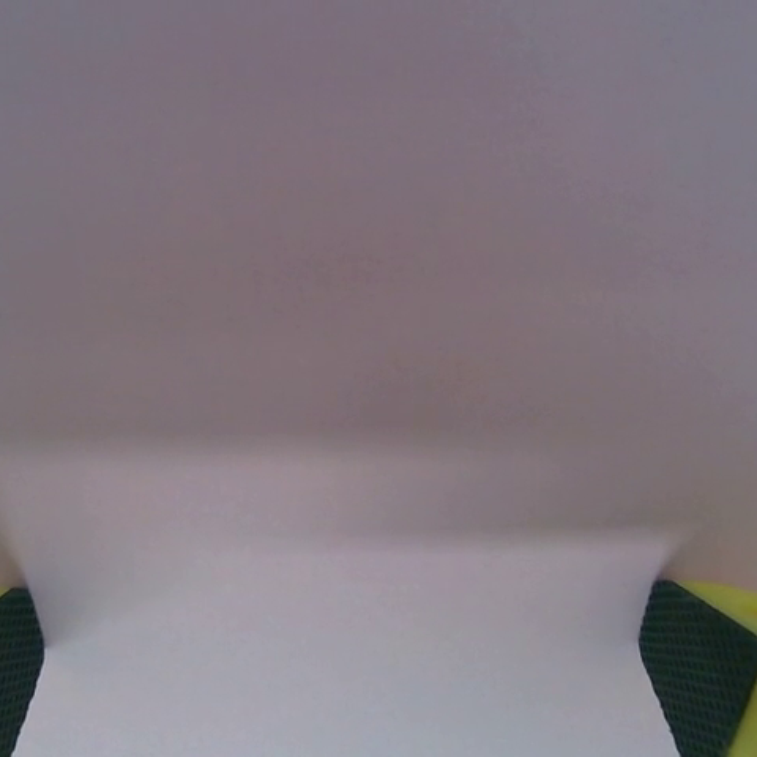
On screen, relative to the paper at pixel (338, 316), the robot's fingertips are lower.
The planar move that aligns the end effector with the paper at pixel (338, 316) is 0.1 cm to the left and 4.7 cm up.
